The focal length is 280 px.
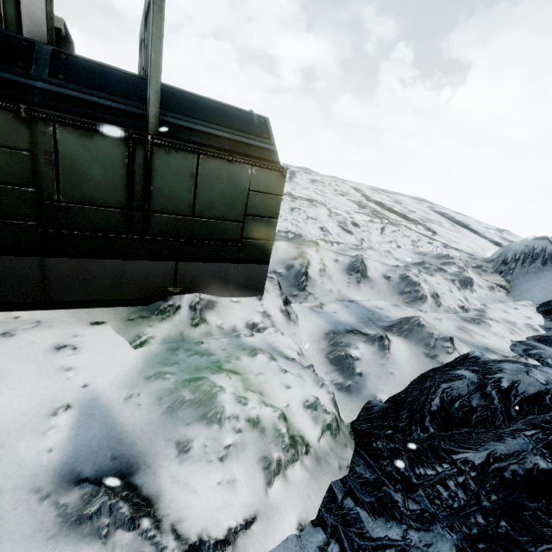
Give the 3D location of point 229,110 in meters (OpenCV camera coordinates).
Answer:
(-0.87, -3.11, 5.20)

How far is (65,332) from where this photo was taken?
411 centimetres

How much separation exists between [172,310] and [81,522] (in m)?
3.01

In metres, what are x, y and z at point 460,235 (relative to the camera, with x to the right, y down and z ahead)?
(15.80, -3.44, 23.69)

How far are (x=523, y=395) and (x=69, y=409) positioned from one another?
5399mm

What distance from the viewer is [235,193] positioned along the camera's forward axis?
4.76 metres

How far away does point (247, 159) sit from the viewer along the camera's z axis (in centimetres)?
463

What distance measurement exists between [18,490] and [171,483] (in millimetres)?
1242

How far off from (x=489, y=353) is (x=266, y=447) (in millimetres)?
5787

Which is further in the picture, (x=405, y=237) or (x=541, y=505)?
(x=405, y=237)

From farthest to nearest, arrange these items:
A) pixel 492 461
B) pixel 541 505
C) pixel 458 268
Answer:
1. pixel 458 268
2. pixel 492 461
3. pixel 541 505

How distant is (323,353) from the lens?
5.18m

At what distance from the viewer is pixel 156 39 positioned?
3.77 metres

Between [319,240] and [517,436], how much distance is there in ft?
30.5

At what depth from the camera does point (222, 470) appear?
2.58 m

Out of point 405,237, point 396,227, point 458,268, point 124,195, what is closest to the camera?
point 124,195

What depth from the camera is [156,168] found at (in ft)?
13.4

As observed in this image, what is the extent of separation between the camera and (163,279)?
15.5 feet

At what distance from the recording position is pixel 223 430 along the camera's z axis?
9.21ft

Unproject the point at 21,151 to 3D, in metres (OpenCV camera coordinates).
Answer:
(-3.10, -1.52, 3.36)

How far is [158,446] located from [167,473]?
34cm

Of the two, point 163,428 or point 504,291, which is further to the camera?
point 504,291
